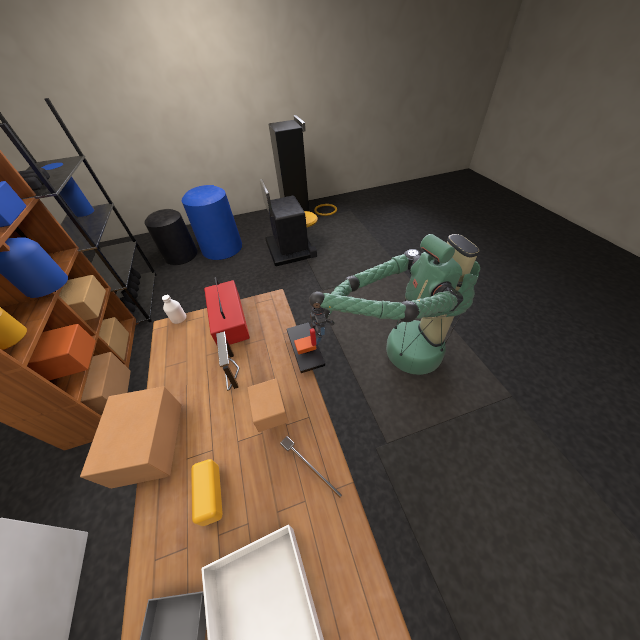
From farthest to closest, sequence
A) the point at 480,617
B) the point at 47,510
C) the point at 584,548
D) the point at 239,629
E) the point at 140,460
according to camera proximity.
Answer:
the point at 47,510 → the point at 584,548 → the point at 480,617 → the point at 140,460 → the point at 239,629

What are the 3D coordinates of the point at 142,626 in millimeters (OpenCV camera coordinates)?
(-621, 1072, 982)

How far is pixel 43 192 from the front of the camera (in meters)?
2.190

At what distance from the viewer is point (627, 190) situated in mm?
3543

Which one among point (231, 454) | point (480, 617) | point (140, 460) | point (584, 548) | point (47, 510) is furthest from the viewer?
point (47, 510)

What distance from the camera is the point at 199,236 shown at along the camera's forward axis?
3792mm

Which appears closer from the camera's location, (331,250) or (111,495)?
(111,495)

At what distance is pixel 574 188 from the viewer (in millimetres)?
4085

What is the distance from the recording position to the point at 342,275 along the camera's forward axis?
11.957 ft

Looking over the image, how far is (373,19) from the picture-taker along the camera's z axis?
3.715m

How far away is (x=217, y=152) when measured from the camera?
13.790 feet

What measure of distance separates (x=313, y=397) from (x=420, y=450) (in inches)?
44.87

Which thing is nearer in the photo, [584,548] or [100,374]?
[584,548]

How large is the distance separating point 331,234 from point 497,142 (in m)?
3.600

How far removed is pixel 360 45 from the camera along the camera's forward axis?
3.859 m

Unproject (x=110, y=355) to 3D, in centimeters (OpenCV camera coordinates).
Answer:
(-181.0, 30.7, 242.6)

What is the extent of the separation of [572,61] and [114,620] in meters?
7.210

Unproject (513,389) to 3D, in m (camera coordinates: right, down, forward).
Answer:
(1.713, 0.615, 2.485)

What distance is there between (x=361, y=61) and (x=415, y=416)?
4771 mm

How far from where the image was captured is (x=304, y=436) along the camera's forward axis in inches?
57.84

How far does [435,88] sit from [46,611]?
22.874 feet

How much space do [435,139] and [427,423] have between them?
515.4cm

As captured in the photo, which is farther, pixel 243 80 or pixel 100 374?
pixel 243 80
